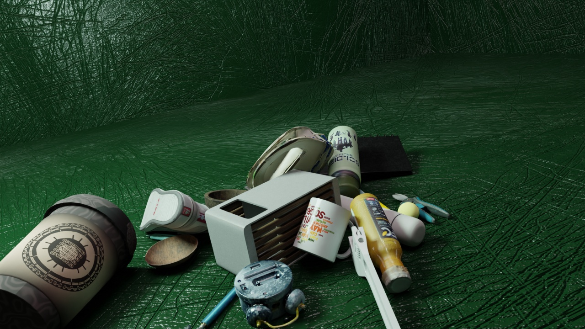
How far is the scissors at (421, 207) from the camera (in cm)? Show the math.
Opposite edges: (394, 194), (448, 218)
True size across the view ≈ 12.0 cm
Apparent size = √((448 − 394)² + (218 − 194)²) = 59 px
Focal length ≈ 420 px
Depth = focal length × true size / apparent size = 420 × 12.0 / 59 = 85.4 cm
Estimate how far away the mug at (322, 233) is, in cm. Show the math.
Opposite edges: (298, 231), (349, 251)
True size across the view ≈ 9.6 cm
Apparent size = √((349 − 298)² + (251 − 231)²) = 55 px
Depth = focal length × true size / apparent size = 420 × 9.6 / 55 = 73.3 cm
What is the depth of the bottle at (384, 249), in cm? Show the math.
Opposite edges: (361, 193), (403, 291)
True size across the view ≈ 17.4 cm
Apparent size = √((403 − 361)² + (291 − 193)²) = 107 px
Depth = focal length × true size / apparent size = 420 × 17.4 / 107 = 68.3 cm
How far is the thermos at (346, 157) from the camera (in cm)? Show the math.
Opposite edges: (341, 125), (348, 197)
True size across the view ≈ 17.0 cm
Apparent size = √((348 − 341)² + (197 − 125)²) = 72 px
Depth = focal length × true size / apparent size = 420 × 17.0 / 72 = 99.2 cm
